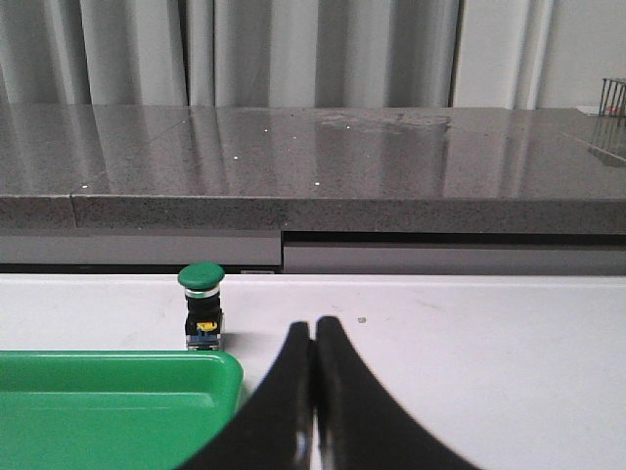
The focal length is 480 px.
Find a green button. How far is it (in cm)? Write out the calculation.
Pixel: (201, 276)
Opposite edges: (178, 276), (223, 276)
Span in the image = 223 - 178 = 45 px
True span ≈ 3.7 cm
Depth = focal length · true span / span in the image = 480 · 3.7 / 45 = 39.5 cm
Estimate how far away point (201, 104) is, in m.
1.09
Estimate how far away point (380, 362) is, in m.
0.42
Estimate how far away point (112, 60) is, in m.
1.08
